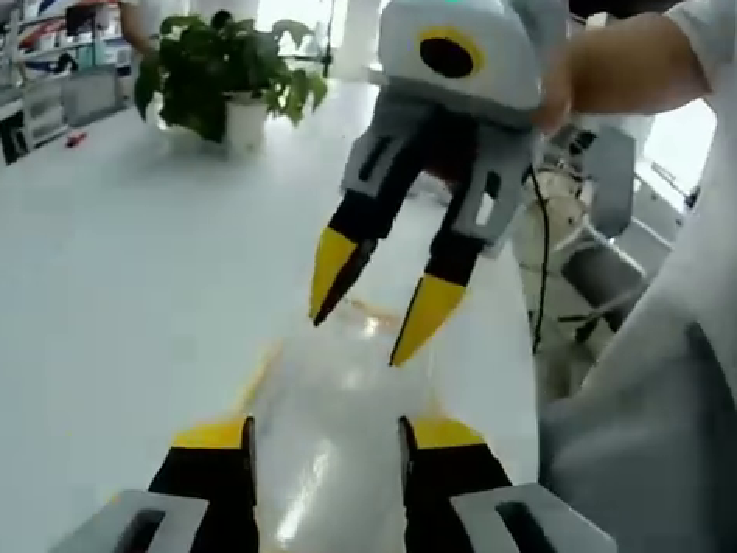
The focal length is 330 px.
The potted plant at pixel <224, 78> appears at a camera distance of 442 millimetres.
As far as I can tell, the surface at <353, 101> is 1128 millimetres from the camera.
The distance from the camera to the surface at <167, 208> is 399 millimetres.
The direct distance between the surface at <530, 58> and the potted plant at pixel <224, 78> works out to 521 millimetres.
Of the surface at <428, 67> and the surface at <153, 306>, the one in front from the camera's view is the surface at <428, 67>.
The distance between the camera and the surface at <530, 58> comes out to 96 millimetres.
